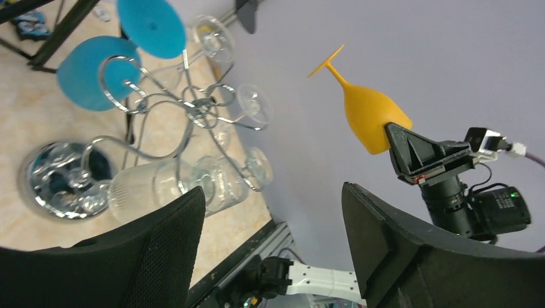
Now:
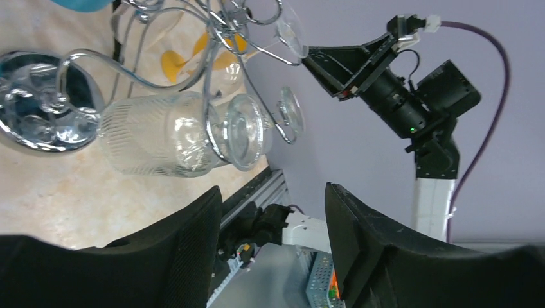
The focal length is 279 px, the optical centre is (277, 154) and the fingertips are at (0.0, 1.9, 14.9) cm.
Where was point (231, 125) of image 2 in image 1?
[196, 179]
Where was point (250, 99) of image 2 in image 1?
[215, 159]
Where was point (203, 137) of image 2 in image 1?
[178, 190]
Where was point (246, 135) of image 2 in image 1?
[212, 186]
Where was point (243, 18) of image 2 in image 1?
[209, 104]
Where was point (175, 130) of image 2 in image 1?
[160, 187]
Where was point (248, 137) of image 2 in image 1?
[214, 188]
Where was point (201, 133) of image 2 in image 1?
[175, 187]
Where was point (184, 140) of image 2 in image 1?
[163, 193]
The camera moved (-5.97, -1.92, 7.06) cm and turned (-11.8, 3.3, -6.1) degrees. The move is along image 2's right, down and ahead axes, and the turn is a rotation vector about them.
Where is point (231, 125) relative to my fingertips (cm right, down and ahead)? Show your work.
In image 1: (196, 179)
Lens distortion: small
Corrected for the turn = (196, 179) rotated by (11.8, -3.3, 6.1) degrees = (179, 111)
Parallax in x = 179 - 231 = -52 px
Pixels from centre = 179 - 277 = -98 px
Depth = (focal length × move right - pixels from centre × move ahead) / parallax = (279 × (-5.97) - (-98) × 7.06) / (-52) = (-1665.63 - (-691.88)) / (-52) = -973.75 / (-52) = 18.7 cm
Right of the camera = (x - centre x) × depth / focal length = (231 - 277) × 18.7 / 279 = -3.1 cm
Down from the camera = (y - centre y) × depth / focal length = (125 - 154) × 18.7 / 279 = -1.9 cm
Offset = (right, down, depth) - fingertips = (-3.1, -1.9, 18.7) - (0.0, 1.9, 14.9) = (-3.1, -3.8, 3.8) cm
Between the fingers? no
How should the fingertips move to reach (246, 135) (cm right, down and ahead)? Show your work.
In image 1: (212, 186)
Lens distortion: small
Corrected for the turn = (212, 186) rotated by (11.8, -3.3, 6.1) degrees = (195, 120)
Parallax in x = 195 - 246 = -51 px
Pixels from centre = 195 - 277 = -82 px
Depth = (focal length × move right - pixels from centre × move ahead) / parallax = (279 × (-5.97) - (-82) × 7.06) / (-51) = (-1665.63 - (-578.92)) / (-51) = -1086.71 / (-51) = 21.3 cm
Right of the camera = (x - centre x) × depth / focal length = (246 - 277) × 21.3 / 279 = -2.4 cm
Down from the camera = (y - centre y) × depth / focal length = (135 - 154) × 21.3 / 279 = -1.5 cm
Offset = (right, down, depth) - fingertips = (-2.4, -1.5, 21.3) - (0.0, 1.9, 14.9) = (-2.4, -3.4, 6.4) cm
Between the fingers? no
